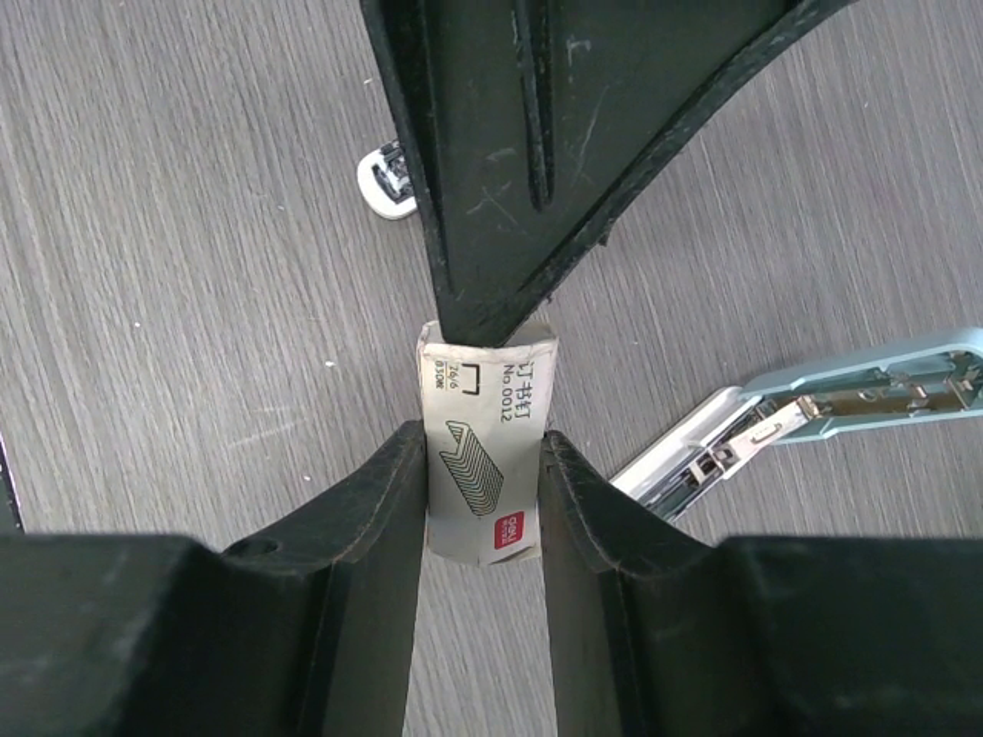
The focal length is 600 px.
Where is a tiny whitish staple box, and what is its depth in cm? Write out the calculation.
Location: (486, 395)
Edge pixels: (427, 443), (539, 443)
Size in the image = 539 − 427 = 112 px
True size ≈ 2.5 cm
Distance = focal length × true size / size in the image = 600 × 2.5 / 112 = 13.4 cm
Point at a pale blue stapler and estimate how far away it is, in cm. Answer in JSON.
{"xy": [923, 380], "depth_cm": 20.9}
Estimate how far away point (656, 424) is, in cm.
29.0
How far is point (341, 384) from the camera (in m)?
0.26
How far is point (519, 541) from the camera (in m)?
0.14
